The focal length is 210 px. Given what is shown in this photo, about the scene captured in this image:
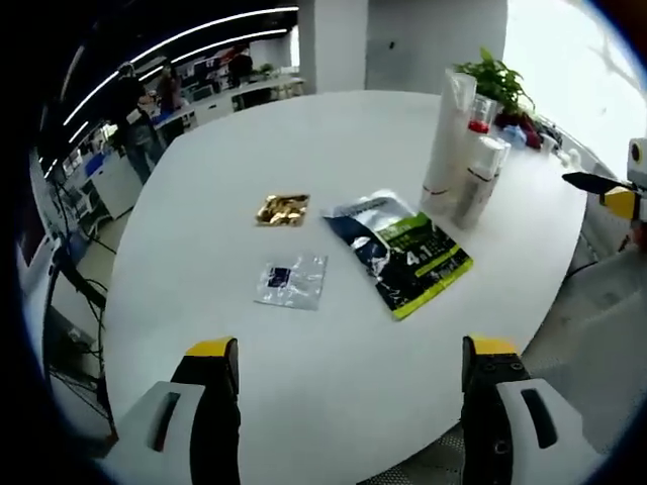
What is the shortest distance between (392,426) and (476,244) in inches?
8.93

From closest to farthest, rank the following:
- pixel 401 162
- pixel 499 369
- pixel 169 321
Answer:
pixel 499 369
pixel 169 321
pixel 401 162

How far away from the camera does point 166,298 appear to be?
0.186 metres

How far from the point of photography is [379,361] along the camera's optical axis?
15.7 centimetres

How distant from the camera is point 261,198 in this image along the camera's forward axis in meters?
0.295

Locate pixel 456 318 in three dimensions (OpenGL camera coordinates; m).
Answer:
(0.107, -0.067, -0.178)

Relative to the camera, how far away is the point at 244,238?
0.245 metres

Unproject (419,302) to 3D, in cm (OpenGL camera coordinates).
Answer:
(7.0, -5.0, -18.9)

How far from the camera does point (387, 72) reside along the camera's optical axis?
2266mm

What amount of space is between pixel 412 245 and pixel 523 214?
254 millimetres

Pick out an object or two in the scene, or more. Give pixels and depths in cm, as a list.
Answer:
- white tabletop (303,152): 39.2 cm

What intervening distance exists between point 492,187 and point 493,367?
0.767 feet

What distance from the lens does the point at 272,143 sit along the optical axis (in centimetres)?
43.0

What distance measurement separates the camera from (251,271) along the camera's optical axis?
214 millimetres

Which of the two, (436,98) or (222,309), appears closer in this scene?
(222,309)

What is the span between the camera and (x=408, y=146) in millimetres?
416

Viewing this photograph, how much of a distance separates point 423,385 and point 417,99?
3.914ft

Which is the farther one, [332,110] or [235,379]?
[332,110]
